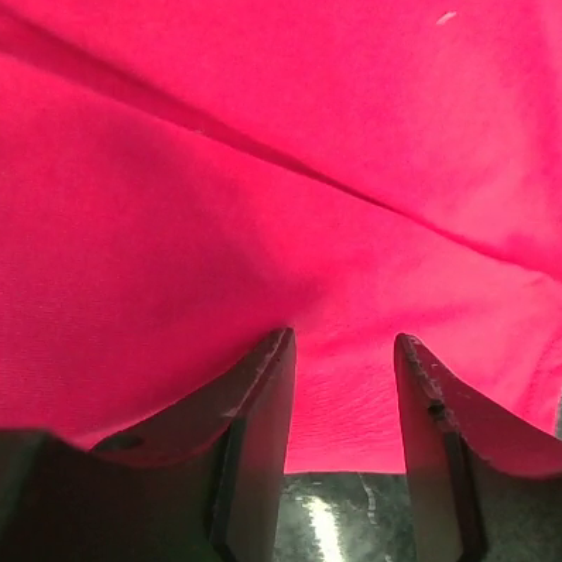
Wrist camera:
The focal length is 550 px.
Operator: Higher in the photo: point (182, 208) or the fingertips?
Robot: point (182, 208)
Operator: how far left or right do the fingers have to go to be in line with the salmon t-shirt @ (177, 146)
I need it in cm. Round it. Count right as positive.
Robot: -4
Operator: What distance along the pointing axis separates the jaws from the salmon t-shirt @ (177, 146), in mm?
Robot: 23
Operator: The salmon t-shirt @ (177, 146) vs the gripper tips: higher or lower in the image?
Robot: higher
